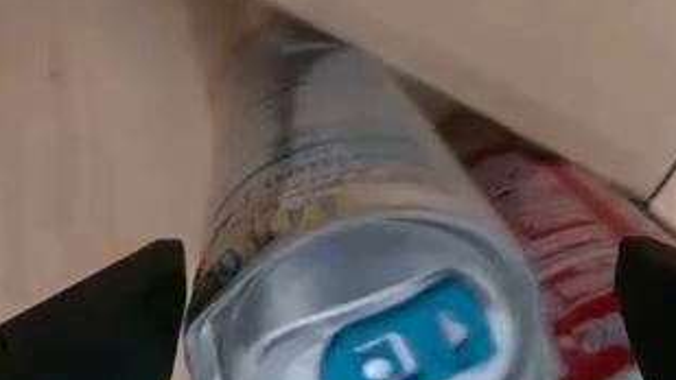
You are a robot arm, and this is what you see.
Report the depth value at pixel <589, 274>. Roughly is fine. 148 millimeters
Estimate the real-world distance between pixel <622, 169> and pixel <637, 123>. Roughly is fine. 14 millimeters
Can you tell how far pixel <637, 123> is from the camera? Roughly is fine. 193 millimeters
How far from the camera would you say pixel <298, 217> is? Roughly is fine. 100 millimeters
